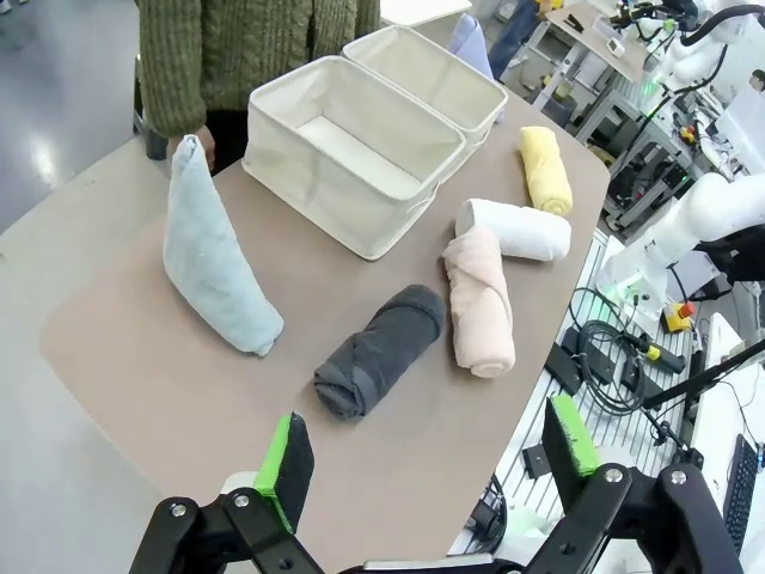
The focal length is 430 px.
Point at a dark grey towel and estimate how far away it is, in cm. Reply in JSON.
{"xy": [360, 373], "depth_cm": 47.6}
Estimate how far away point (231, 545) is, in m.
0.092
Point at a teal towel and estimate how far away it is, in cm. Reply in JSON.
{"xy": [208, 269], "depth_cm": 45.5}
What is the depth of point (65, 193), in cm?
144.4
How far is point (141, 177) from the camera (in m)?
1.598
